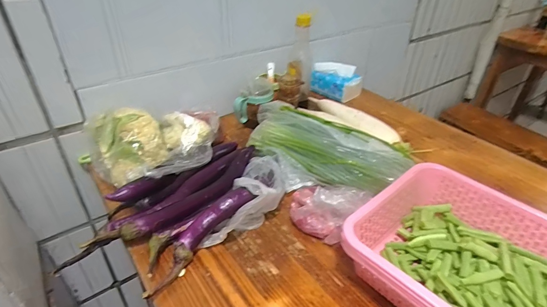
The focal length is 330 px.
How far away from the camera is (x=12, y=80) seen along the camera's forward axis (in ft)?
1.935

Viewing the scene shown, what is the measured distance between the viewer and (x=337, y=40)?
101.2cm

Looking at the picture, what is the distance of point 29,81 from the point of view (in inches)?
23.94

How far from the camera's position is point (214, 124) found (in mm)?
654

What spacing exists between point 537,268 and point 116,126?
0.682 m

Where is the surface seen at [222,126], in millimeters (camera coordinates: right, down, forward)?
(-122, -63, 785)

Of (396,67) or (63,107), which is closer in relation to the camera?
(63,107)

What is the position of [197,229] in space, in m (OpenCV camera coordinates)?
(-0.113, 0.113, 0.490)

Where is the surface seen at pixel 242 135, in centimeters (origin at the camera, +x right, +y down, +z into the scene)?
(-7.5, -4.3, 79.1)

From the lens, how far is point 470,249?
448mm

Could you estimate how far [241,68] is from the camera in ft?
2.860

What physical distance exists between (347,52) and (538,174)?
2.029 feet

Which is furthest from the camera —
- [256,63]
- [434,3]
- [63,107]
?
[434,3]

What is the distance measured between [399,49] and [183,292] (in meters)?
1.115

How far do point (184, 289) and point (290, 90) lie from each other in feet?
1.580

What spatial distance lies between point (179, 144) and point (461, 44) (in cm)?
136.5

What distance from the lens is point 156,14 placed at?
0.773 m

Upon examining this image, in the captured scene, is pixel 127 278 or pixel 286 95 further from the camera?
pixel 127 278

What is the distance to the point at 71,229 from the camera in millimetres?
749

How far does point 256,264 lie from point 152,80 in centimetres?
48.0

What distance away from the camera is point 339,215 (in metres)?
0.515

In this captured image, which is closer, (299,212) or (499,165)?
(299,212)

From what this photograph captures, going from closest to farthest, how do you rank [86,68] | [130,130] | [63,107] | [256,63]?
1. [130,130]
2. [63,107]
3. [256,63]
4. [86,68]
